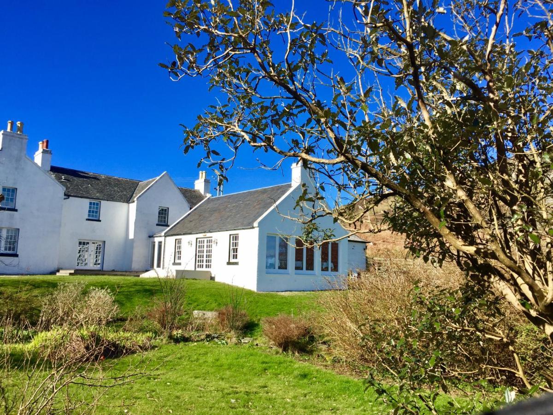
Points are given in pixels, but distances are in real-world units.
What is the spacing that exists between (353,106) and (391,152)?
2.29ft

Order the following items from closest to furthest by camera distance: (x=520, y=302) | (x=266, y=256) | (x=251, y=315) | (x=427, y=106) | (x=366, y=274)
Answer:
(x=520, y=302) < (x=427, y=106) < (x=366, y=274) < (x=251, y=315) < (x=266, y=256)

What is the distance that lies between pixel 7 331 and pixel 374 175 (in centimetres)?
600

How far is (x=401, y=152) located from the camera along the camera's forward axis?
317 cm

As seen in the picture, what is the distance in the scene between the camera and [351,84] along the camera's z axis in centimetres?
377

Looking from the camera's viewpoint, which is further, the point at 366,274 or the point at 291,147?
the point at 366,274

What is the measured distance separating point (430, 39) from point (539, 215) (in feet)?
4.45

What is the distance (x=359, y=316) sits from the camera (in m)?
10.6

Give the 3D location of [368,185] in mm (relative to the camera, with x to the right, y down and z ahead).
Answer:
(823, -199, 3801)

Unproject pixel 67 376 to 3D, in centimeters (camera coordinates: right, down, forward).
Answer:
(-363, 294, 741)

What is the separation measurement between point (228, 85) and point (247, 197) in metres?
25.3

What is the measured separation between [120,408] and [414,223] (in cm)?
655

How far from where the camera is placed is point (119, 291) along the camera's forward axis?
19.0 m

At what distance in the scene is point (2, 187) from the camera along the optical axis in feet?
91.7

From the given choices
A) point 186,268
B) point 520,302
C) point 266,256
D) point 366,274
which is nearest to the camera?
point 520,302

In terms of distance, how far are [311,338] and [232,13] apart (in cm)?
1189

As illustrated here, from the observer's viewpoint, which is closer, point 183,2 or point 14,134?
point 183,2

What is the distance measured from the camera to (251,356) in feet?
40.1

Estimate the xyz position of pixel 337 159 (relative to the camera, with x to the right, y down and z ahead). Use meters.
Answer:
(0.47, -0.37, 3.29)

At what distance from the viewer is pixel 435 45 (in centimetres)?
347

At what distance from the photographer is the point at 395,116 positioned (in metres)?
3.95

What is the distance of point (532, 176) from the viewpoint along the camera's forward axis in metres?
3.00
